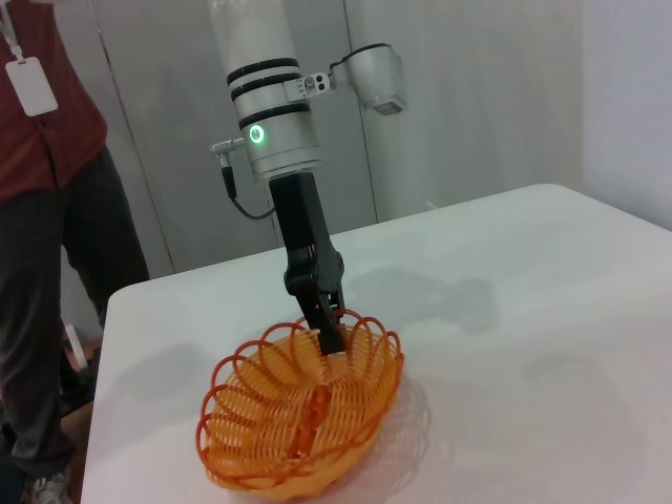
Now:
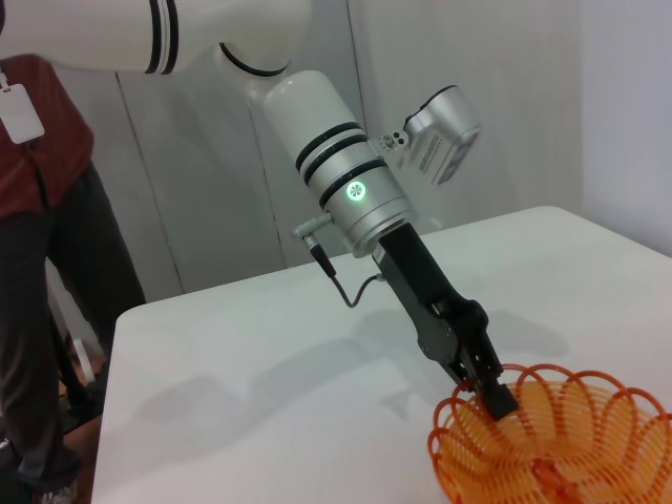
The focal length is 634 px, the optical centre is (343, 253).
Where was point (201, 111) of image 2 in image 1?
[194, 93]
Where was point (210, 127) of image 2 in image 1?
[204, 109]
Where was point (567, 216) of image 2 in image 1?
[564, 192]
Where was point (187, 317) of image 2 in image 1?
[178, 293]
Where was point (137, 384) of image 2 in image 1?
[126, 359]
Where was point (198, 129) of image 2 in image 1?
[192, 111]
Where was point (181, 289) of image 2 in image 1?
[176, 273]
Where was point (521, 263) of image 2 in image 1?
[517, 238]
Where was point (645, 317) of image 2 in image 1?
[642, 290]
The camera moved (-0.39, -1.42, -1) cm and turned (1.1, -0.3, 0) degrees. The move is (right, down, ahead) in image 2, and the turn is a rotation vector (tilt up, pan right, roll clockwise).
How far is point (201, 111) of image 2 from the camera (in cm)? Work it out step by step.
Match in image 1: (194, 93)
Lens distortion: small
Without the rotation = (194, 93) rotated by (-1.1, 0.3, 0) degrees = (198, 106)
Disparity in y = 106 − 111 = -5 px, too small to triangulate
Depth by eye ≈ 185.7 cm
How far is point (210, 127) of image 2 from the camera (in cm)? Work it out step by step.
Match in image 1: (204, 109)
Lens distortion: small
Without the rotation = (204, 109) rotated by (-1.1, 0.3, 0) degrees = (208, 122)
Disparity in y = 122 − 127 = -5 px, too small to triangulate
Depth by eye ≈ 188.3 cm
